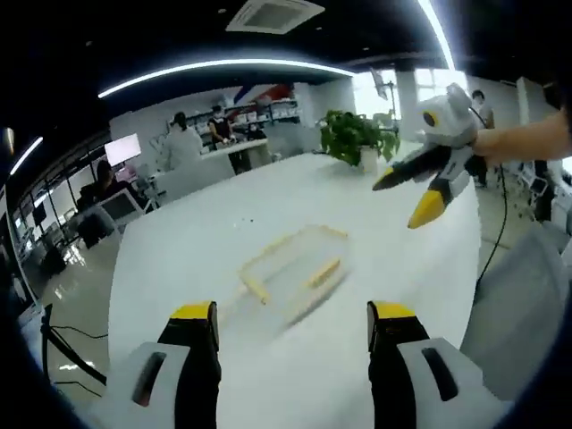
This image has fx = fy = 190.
- the white counter at column 206, row 241 distance from point column 209, row 63: 343cm
- direct distance point column 287, row 284–point column 224, row 349: 16cm
- distance from camera to point column 157, row 270: 40cm
- container in frame: yes
